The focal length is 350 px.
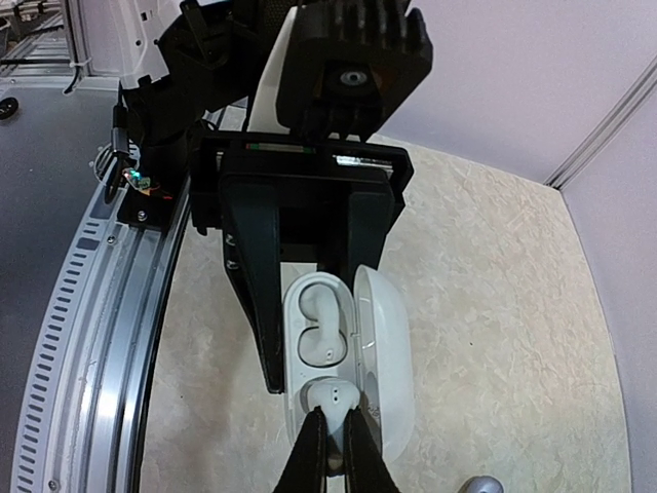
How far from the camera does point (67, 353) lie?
27.5cm

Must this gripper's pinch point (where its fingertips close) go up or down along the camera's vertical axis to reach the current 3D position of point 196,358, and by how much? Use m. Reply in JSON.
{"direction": "down", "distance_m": 0.060}

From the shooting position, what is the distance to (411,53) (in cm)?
7.5

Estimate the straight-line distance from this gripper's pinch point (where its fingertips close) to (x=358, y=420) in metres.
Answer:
0.014

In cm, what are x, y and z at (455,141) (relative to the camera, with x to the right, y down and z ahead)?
(24.9, -20.7, 64.7)

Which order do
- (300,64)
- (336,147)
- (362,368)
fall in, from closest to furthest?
(300,64) → (362,368) → (336,147)

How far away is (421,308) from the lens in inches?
16.33

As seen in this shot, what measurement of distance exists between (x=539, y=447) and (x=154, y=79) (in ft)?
2.011

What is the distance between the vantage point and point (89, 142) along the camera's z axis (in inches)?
16.28

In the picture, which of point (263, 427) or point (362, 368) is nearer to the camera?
point (362, 368)

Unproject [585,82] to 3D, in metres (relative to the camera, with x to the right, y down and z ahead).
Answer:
(0.478, -0.303, 0.484)

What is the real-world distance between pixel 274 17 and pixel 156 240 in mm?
298

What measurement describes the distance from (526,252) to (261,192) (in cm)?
52.9

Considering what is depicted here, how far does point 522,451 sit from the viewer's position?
13.37 inches

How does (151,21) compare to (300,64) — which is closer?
(300,64)

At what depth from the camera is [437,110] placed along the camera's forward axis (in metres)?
0.588

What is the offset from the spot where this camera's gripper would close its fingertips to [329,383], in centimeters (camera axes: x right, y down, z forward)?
(-0.1, -1.3, 0.2)

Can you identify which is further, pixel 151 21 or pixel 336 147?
pixel 151 21

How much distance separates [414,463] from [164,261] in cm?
34.8

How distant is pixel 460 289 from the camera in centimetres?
44.5

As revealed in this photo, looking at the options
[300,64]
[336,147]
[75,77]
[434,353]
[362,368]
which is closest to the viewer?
[300,64]

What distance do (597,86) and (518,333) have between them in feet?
1.625

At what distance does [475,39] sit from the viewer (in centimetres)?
45.7

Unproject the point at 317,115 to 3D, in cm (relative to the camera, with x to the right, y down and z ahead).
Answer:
(-0.4, -4.0, 10.4)

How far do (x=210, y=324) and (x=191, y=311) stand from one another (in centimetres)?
2.5

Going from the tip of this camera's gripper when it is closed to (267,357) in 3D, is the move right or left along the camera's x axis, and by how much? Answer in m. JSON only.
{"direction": "left", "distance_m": 0.023}

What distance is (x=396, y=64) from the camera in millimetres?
79
